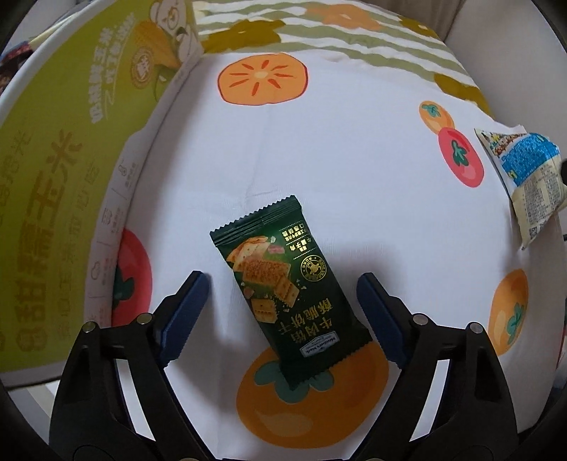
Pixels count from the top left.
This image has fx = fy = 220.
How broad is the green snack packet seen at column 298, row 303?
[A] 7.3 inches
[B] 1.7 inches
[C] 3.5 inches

[B]

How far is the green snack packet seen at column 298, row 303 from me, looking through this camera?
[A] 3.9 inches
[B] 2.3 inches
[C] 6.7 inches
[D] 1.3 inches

[A]

